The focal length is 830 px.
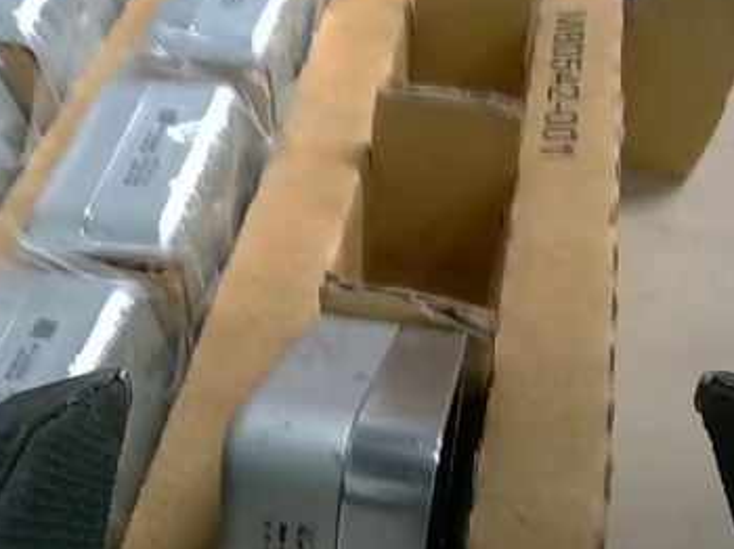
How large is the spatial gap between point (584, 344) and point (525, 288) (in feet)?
0.039

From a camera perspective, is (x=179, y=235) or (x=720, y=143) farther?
(x=720, y=143)

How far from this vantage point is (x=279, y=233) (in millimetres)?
125

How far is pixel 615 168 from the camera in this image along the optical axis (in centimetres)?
14.0

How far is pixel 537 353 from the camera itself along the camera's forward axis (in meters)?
0.114

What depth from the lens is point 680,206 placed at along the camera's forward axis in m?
0.188

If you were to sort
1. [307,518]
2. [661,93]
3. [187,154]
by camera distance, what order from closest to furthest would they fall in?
[307,518]
[187,154]
[661,93]

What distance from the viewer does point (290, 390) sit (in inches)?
3.52

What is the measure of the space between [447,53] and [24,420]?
13.2 centimetres

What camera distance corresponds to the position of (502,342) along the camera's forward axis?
114mm

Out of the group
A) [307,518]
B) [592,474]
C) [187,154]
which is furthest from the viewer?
[187,154]

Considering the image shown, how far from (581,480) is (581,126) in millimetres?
68

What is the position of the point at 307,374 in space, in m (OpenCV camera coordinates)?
(-0.007, 0.011, 0.093)

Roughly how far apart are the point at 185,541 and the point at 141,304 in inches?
1.28

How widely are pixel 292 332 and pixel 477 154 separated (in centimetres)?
5.4

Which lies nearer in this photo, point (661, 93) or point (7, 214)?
point (7, 214)

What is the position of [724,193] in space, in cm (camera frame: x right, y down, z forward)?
(8.0, -1.8, 19.1)

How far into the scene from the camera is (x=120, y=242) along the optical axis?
0.370 feet

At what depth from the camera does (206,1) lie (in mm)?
150

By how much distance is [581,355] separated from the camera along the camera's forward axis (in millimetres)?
115

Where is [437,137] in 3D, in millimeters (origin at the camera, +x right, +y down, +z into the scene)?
(12, -24, 146)

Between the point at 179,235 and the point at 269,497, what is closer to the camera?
the point at 269,497
